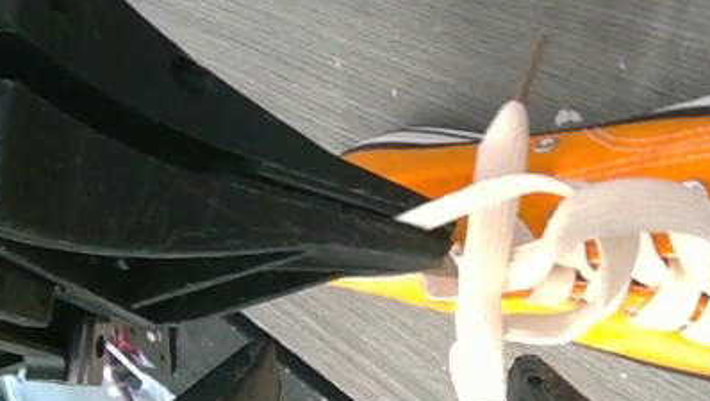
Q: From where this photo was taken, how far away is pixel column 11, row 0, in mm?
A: 124 mm
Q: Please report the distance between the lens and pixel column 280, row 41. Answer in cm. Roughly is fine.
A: 37 cm
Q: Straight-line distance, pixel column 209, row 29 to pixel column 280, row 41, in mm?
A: 58 mm
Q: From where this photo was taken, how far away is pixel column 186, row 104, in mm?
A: 155 mm
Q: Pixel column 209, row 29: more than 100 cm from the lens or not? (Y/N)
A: N
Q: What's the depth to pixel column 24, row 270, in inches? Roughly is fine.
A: 6 in
